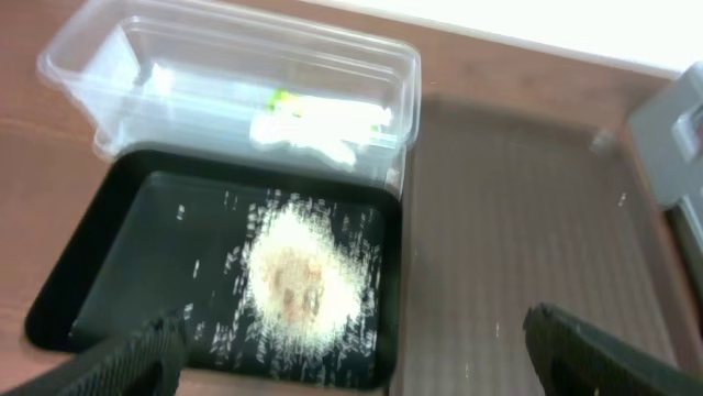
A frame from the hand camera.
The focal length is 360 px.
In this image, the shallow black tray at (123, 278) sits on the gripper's left.
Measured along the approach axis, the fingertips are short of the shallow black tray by 176 millimeters.
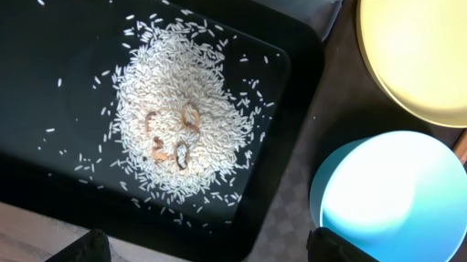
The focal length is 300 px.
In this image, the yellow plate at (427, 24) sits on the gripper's right.
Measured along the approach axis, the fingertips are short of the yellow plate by 197 millimeters.
